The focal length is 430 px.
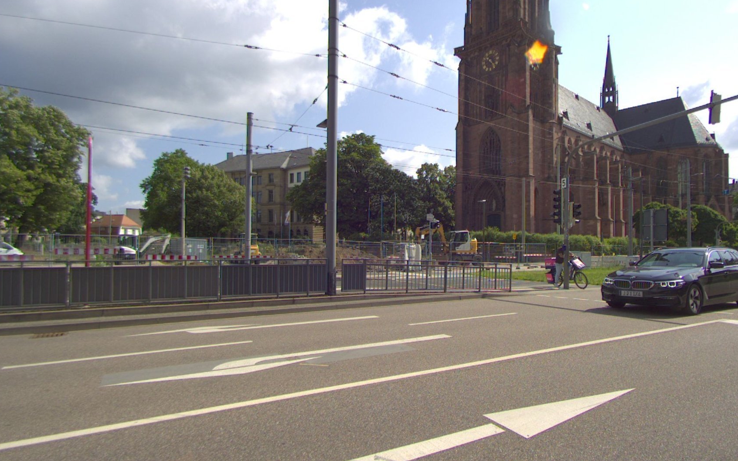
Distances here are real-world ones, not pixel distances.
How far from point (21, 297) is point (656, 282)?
1319cm

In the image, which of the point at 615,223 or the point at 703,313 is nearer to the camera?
the point at 703,313

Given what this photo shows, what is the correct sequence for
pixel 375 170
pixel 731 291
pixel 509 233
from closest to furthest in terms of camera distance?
pixel 731 291 → pixel 509 233 → pixel 375 170

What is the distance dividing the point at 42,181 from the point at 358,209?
132ft

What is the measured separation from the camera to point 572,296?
478 inches

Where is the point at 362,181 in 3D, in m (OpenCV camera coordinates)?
(-0.98, -6.95, 63.17)

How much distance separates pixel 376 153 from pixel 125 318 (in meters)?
61.1

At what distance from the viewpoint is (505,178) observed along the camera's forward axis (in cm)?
6114

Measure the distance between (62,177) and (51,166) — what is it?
776cm

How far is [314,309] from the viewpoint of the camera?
10.4 m

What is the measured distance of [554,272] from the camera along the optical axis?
17.1 meters

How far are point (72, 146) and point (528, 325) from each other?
63527 millimetres

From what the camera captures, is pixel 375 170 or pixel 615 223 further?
pixel 615 223

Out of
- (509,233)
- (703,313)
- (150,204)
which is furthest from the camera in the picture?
(150,204)

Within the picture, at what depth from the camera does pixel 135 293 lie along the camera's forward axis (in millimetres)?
9389

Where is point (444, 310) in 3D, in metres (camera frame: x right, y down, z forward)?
(1.76, 1.78, 9.85)

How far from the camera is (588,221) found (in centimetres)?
6361

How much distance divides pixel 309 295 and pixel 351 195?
2121 inches

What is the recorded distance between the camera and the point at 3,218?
53.2 meters

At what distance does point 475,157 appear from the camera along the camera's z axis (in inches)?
2652

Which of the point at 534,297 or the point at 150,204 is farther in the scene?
the point at 150,204

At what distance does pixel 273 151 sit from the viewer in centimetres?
2146

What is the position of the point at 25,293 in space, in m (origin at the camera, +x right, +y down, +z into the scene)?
(-6.59, 1.16, 8.54)
